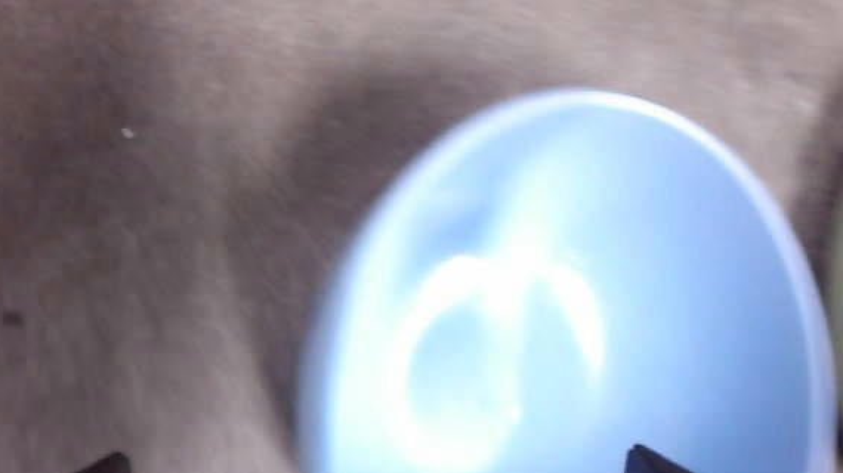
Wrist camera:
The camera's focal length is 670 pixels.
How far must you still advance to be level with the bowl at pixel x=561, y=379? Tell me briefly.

0.069 metres.

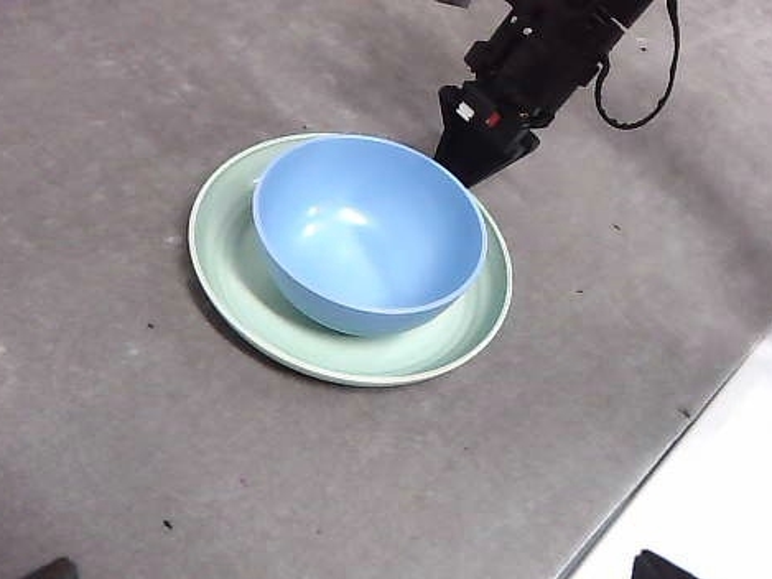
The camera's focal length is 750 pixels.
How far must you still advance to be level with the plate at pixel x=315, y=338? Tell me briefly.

0.321 metres.

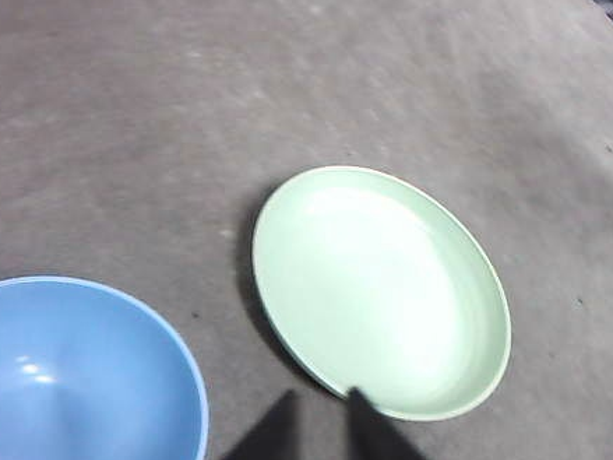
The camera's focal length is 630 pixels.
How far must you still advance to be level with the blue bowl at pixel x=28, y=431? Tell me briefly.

0.158 metres.

